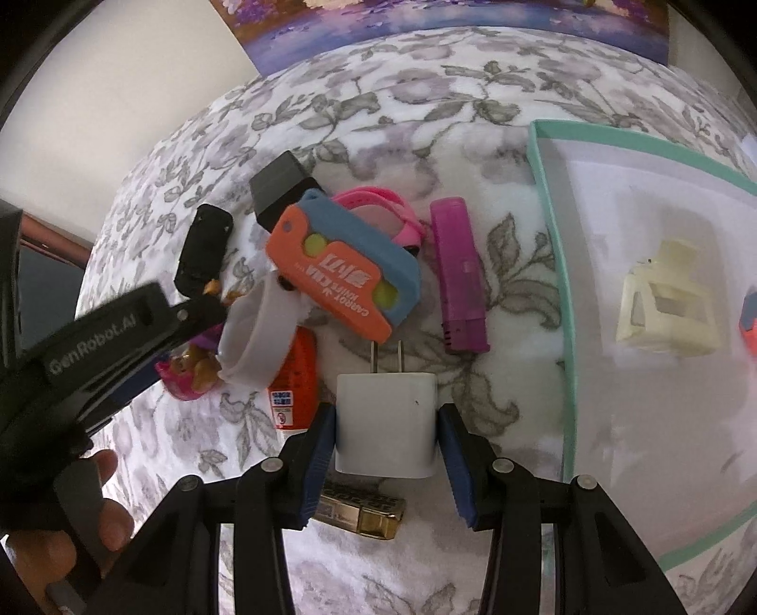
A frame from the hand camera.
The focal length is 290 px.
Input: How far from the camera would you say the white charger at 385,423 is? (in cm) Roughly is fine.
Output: Roughly 11 centimetres from the viewpoint.
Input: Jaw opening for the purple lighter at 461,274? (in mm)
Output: roughly 21 millimetres
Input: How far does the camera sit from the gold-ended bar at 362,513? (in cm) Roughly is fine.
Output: Its depth is about 11 centimetres.
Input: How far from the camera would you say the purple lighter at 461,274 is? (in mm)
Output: It's roughly 129 millimetres from the lens.
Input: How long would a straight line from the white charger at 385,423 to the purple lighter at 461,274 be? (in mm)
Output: Looks like 74 millimetres.
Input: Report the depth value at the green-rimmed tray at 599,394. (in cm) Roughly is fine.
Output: It's roughly 10 centimetres from the lens.
